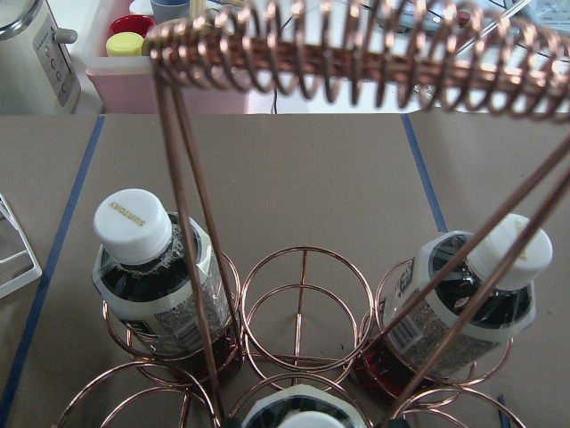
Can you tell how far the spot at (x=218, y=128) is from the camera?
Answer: Around 53.0 cm.
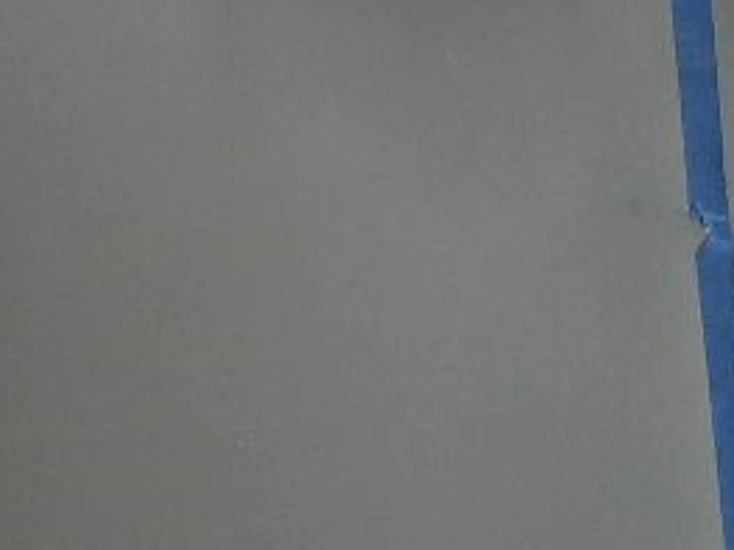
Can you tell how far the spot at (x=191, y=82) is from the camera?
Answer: Around 33.3 cm.
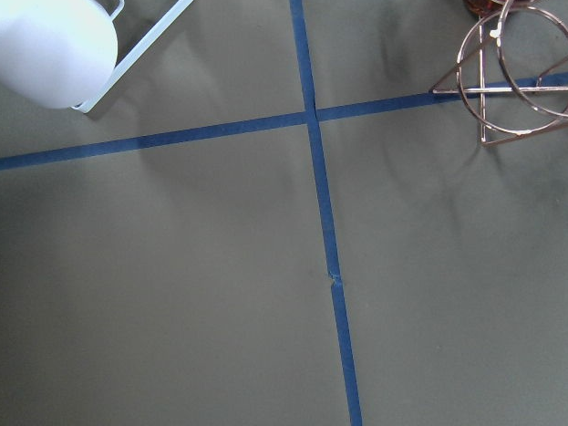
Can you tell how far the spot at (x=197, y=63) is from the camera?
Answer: Around 34.4 cm.
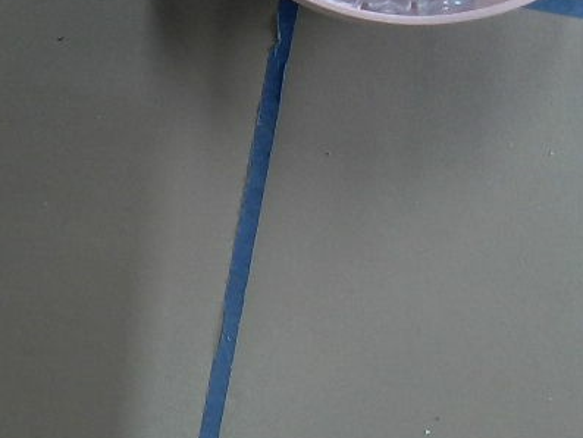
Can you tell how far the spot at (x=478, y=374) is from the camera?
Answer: Around 36.4 cm.
